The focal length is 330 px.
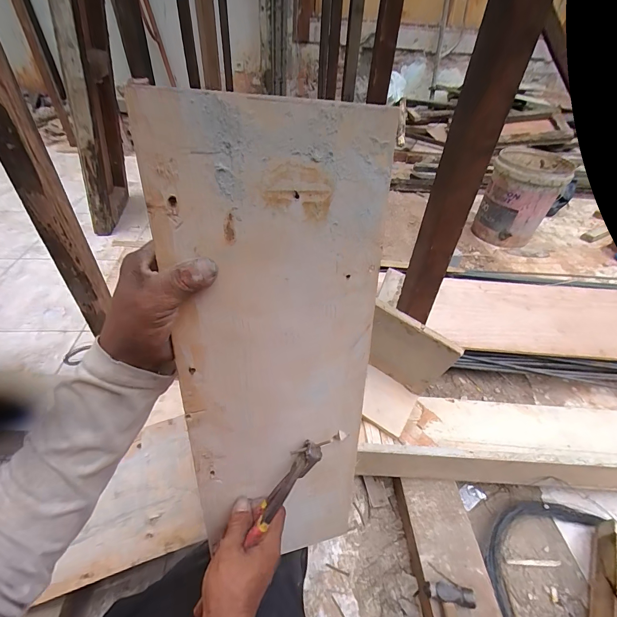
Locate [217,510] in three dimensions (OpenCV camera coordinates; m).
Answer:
(-0.111, 0.247, 0.399)

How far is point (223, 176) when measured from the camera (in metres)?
0.250

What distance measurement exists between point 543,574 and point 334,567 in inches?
16.01

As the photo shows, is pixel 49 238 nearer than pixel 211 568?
No

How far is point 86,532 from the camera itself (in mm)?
528

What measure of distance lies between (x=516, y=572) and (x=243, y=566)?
0.613 metres

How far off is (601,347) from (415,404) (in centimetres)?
58.4

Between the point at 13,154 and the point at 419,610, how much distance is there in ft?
3.232

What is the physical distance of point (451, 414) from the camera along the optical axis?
806 millimetres

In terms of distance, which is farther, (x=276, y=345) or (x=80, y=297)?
(x=80, y=297)

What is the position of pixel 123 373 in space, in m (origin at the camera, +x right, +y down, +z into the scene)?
(-0.156, 0.055, 0.275)

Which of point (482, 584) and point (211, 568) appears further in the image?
point (482, 584)

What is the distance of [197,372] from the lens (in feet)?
1.037

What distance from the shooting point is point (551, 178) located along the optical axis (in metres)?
1.309

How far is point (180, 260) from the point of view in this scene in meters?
0.264

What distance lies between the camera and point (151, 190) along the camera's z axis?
0.802ft

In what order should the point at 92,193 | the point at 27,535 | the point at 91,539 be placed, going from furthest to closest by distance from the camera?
1. the point at 92,193
2. the point at 91,539
3. the point at 27,535

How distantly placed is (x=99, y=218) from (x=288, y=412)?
140.3 centimetres

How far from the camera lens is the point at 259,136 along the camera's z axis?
0.246 m

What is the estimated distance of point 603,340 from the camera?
92.7cm

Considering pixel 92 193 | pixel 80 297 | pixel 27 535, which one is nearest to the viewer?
pixel 27 535

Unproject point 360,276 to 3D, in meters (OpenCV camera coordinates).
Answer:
(0.051, -0.031, 0.323)

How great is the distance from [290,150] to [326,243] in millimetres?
81
